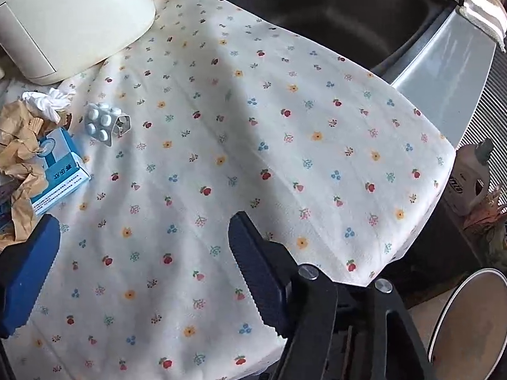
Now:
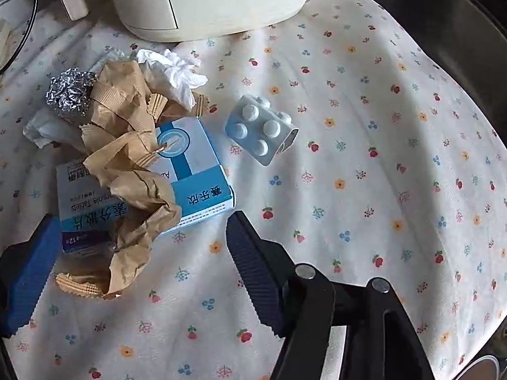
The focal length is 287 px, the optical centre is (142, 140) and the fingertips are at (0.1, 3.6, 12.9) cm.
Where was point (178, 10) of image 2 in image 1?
[52, 59]
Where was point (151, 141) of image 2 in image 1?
[33, 146]
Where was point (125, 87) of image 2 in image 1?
[14, 117]
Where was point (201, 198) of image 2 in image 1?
[60, 174]
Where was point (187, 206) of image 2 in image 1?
[53, 180]
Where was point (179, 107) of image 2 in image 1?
[53, 123]
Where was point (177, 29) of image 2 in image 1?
[55, 72]
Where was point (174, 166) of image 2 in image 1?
[46, 160]
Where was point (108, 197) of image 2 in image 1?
[14, 188]
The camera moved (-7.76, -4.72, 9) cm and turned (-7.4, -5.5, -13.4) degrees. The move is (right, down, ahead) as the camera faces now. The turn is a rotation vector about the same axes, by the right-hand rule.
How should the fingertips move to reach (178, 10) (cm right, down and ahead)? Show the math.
In image 1: (52, 59)
Lens distortion: too large to triangulate
Depth ≈ 22.0 cm
Right of the camera ≈ 3.0 cm
Down from the camera ≈ -10.8 cm
From the fingertips = (right, down, depth) − fingertips = (3.0, -10.8, 22.0) − (0.1, 3.6, 12.9) = (2.9, -14.4, 9.1) cm
Would the fingertips close on that exact spot? no
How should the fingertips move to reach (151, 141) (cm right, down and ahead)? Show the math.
In image 1: (33, 146)
Lens distortion: too large to triangulate
Depth ≈ 16.7 cm
Right of the camera = (x − centre x) × depth / focal length = (151 − 142) × 16.7 / 287 = 0.5 cm
Down from the camera = (y − centre y) × depth / focal length = (141 − 140) × 16.7 / 287 = 0.1 cm
From the fingertips = (right, down, depth) − fingertips = (0.5, 0.1, 16.7) − (0.1, 3.6, 12.9) = (0.4, -3.5, 3.8) cm
Would the fingertips close on that exact spot? no
